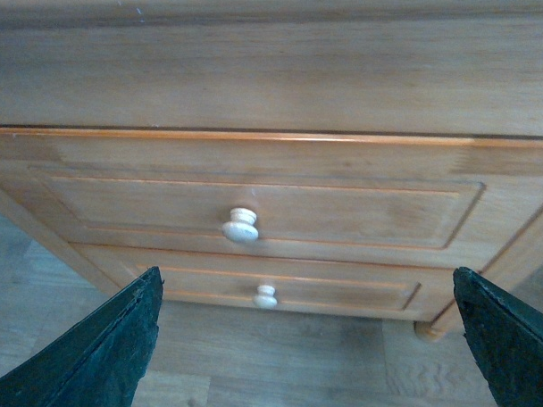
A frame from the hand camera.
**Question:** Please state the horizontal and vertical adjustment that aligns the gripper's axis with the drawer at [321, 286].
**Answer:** Right by 3.9 centimeters and down by 18.2 centimeters

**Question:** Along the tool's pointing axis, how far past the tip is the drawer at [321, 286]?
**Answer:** 18.3 centimeters

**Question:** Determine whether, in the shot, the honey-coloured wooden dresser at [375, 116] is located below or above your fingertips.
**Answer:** Above

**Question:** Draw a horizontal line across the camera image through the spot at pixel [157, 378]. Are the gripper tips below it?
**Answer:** No

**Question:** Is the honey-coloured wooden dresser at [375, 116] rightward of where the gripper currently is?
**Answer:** Yes

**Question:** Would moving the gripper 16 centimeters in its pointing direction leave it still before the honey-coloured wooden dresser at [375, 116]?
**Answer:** No

